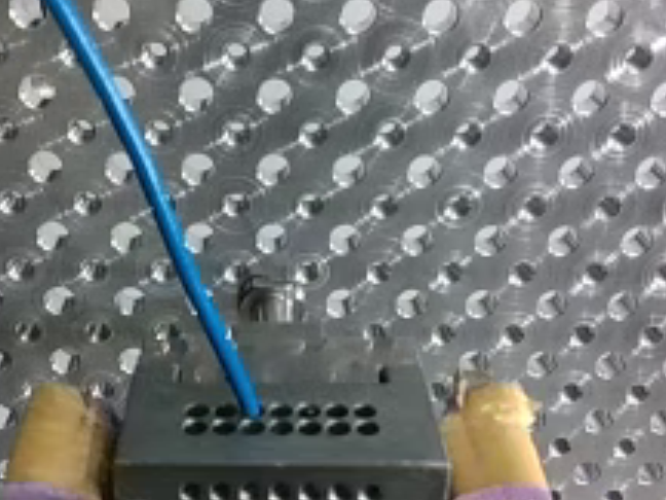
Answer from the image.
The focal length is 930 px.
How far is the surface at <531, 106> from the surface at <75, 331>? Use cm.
The straight-line distance between the surface at <531, 106> and the surface at <75, 331> is 14.0 cm.

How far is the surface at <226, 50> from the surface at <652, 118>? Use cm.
The straight-line distance between the surface at <226, 50> and the surface at <652, 118> is 11.3 cm.

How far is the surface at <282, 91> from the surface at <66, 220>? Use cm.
The straight-line distance between the surface at <282, 91> and the surface at <66, 220> is 6.8 cm.

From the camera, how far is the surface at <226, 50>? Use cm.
The range from the camera to the surface at <226, 50> is 23.4 cm.

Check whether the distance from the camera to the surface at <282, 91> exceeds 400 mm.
no

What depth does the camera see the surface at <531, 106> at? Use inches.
The range from the camera to the surface at <531, 106> is 9.8 in.

